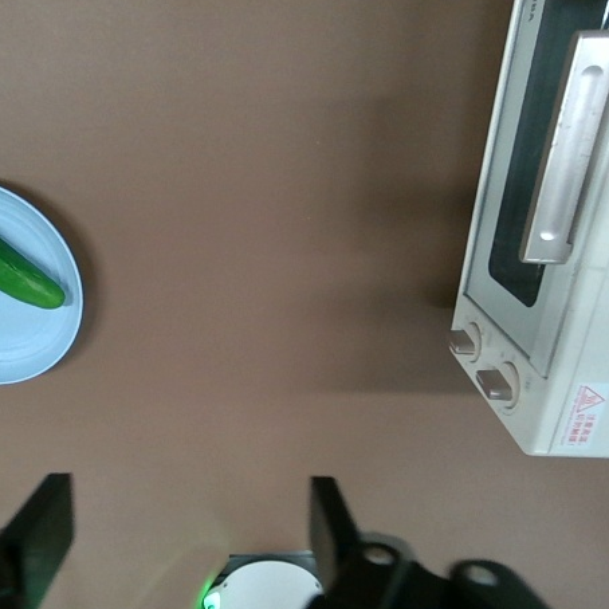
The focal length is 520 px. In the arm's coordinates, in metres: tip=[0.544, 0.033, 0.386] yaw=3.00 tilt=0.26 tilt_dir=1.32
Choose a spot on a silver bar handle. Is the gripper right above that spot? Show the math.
Silver bar handle: pixel (596, 52)
Spot straight below the gripper: (233, 214)
Gap right in the picture ≈ 0.206 m
Gap up in the picture ≈ 0.127 m
Picture right, in the arm's axes = (cos(yaw), sin(yaw)) = (cos(3.00), sin(3.00)) = (-0.990, 0.141)
Picture up, in the arm's axes = (-sin(yaw), cos(yaw)) = (-0.141, -0.990)
Move = gap right × picture right + gap up × picture up = 0.206 × (-0.990, 0.141) + 0.127 × (-0.141, -0.990) = (-0.222, -0.097) m
Target = tip + move = (0.544, 0.033) + (-0.222, -0.097) = (0.322, -0.064) m
Distance to move = √((-0.222)² + (-0.097)²) = 0.242 m
Lined up (within 0.02 m)? 0.242 ≥ 0.02, so no
